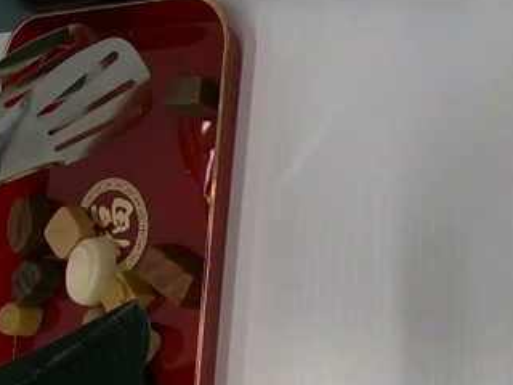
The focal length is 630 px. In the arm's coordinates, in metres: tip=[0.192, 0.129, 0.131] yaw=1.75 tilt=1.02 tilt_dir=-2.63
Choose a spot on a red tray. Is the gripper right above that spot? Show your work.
Red tray: at (172, 164)
Spot straight below the gripper: (479, 307)
Error right in the image ≈ -0.163 m
Error up in the image ≈ 0.071 m
Image right, in the arm's axes = (cos(yaw), sin(yaw)) = (cos(1.75), sin(1.75)) = (-0.178, 0.984)
Image up, in the arm's axes = (-sin(yaw), cos(yaw)) = (-0.984, -0.178)
Move = error right × image right + error up × image up = -0.163 × (-0.178, 0.984) + 0.071 × (-0.984, -0.178) = (-0.041, -0.173) m
Goal = tip + move = (0.192, 0.129) + (-0.041, -0.173) = (0.151, -0.044) m
Distance to move = √((-0.041)² + (-0.173)²) = 0.178 m
Lined up (within 0.02 m)? 0.178 ≥ 0.02, so no
